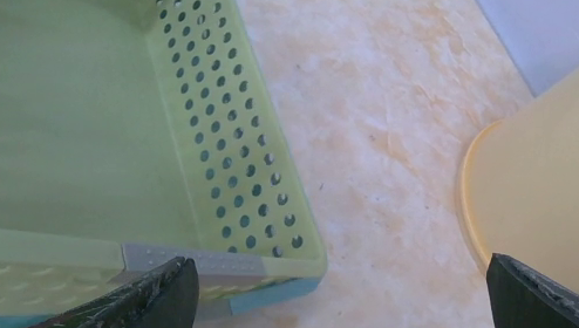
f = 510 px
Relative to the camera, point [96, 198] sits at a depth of 30.7 centimetres.
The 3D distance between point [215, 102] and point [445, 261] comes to 25.7 centimetres.
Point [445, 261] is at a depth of 46.2 centimetres.
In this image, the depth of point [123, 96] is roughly 37.2 centimetres.
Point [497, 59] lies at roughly 62.7 centimetres from the camera.
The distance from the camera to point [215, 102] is 37.7 centimetres.
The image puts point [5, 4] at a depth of 32.5 centimetres.
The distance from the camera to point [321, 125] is 48.6 centimetres.
